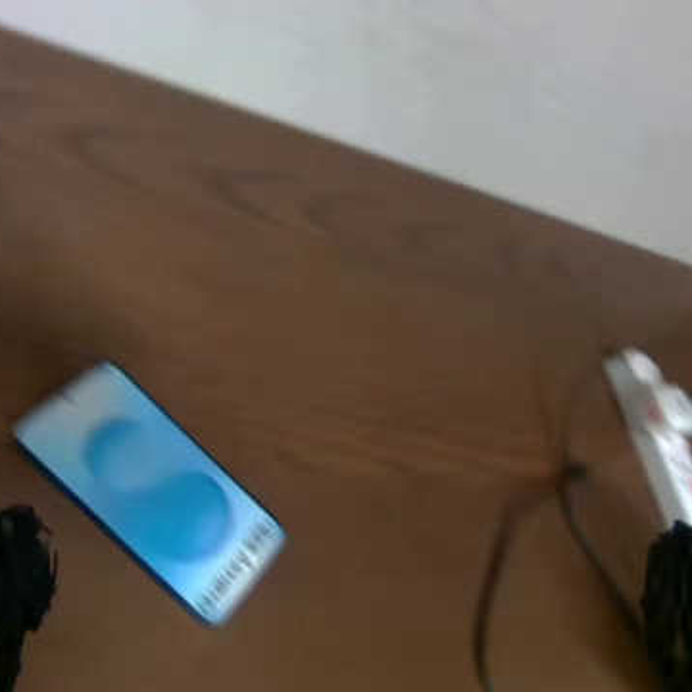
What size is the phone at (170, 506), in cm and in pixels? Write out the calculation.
Real size ~ 16.1 cm
Edges: (56, 395), (252, 585)
Size in pixels = sqrt((252 - 56)**2 + (585 - 395)**2) = 273 px
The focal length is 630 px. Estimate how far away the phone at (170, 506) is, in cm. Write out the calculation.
Depth = focal length * real size / size in pixels = 630 * 16.1 / 273 = 37.2 cm
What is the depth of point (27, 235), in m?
0.412
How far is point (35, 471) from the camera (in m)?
0.346
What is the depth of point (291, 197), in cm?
56.5
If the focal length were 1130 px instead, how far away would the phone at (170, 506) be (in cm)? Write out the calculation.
Depth = focal length * real size / size in pixels = 1130 * 16.1 / 273 = 66.6 cm
